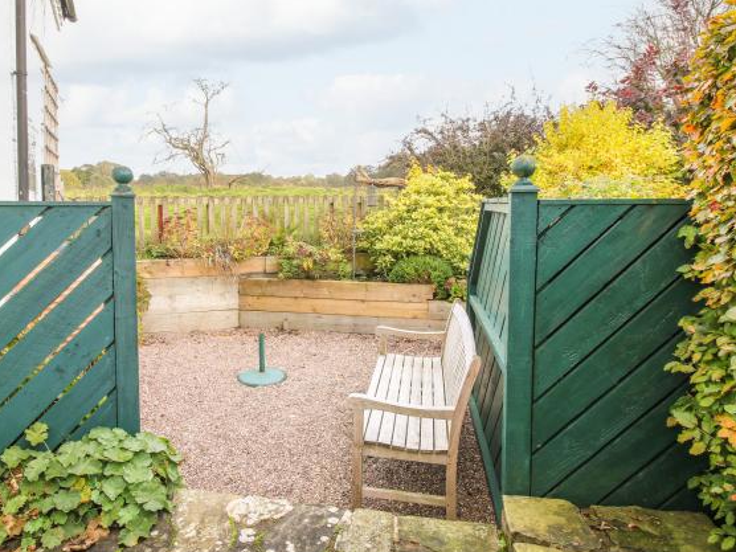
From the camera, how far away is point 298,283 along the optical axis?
22.7ft

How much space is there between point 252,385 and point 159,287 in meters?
2.46

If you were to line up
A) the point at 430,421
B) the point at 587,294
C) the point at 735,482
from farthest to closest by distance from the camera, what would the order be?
the point at 430,421
the point at 587,294
the point at 735,482

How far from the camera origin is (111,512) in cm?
219

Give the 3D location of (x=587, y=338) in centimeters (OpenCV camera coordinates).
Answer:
(93, 26, 226)

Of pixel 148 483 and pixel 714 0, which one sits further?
pixel 714 0

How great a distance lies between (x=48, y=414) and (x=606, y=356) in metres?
2.52

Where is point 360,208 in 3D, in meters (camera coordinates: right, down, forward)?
(-0.12, -1.05, 8.13)

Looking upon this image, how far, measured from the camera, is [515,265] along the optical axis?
2242 millimetres

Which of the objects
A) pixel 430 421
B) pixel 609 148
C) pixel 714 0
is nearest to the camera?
pixel 430 421

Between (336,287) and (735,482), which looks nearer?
(735,482)

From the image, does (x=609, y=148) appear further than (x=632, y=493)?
Yes

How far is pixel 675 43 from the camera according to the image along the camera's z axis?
11.5 meters

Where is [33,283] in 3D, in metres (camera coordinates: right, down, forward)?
(-1.51, 0.04, 2.32)

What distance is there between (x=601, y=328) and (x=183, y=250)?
5.88 metres

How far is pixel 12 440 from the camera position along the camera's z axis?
2344 millimetres

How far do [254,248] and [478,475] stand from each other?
15.2 ft

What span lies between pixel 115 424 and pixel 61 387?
0.99 ft

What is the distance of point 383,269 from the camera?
7.25 meters

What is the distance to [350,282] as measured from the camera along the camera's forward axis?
6878mm

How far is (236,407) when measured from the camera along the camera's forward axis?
4.49 m

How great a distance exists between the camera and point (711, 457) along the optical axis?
6.29 feet

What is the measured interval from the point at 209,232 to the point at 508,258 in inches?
236
